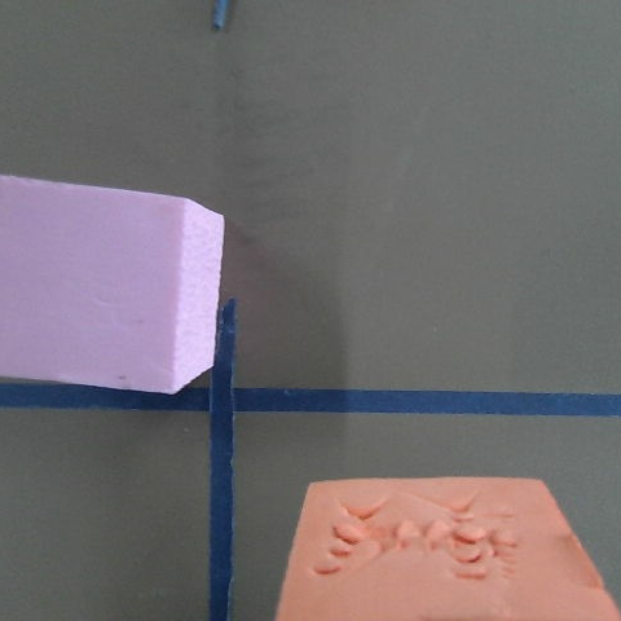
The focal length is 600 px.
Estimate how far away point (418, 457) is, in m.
0.256
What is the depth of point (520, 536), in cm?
12.4
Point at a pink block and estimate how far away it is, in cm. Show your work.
Position in the image: (98, 277)
Opposite edges: (83, 383), (103, 190)
Size in pixels = √((103 − 83)² + (383 − 190)²) = 194 px
True size ≈ 5.8 cm
Depth = focal length × true size / size in pixels = 600 × 5.8 / 194 = 17.9 cm
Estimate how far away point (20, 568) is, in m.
0.241
